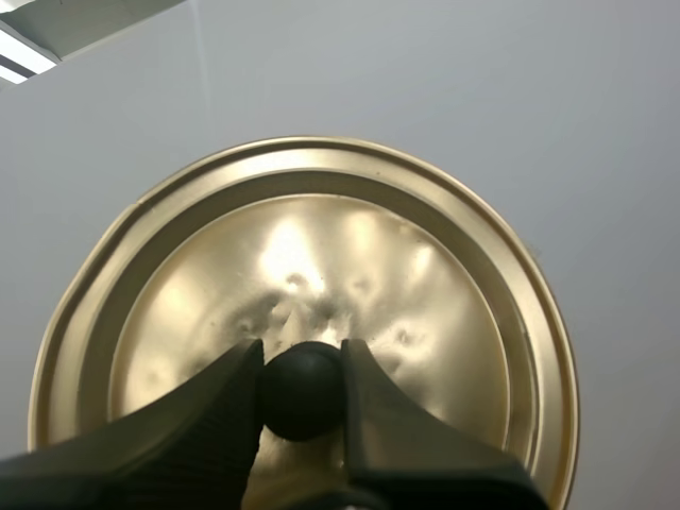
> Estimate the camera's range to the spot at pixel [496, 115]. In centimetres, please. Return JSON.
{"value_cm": 24.4}
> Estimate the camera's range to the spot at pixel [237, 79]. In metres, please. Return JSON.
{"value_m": 0.260}
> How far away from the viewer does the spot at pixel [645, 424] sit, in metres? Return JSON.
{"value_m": 0.201}
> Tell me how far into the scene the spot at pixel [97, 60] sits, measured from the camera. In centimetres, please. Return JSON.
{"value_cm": 27.0}
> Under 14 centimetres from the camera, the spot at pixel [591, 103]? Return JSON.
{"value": false}
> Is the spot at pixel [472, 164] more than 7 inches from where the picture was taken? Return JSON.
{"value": true}
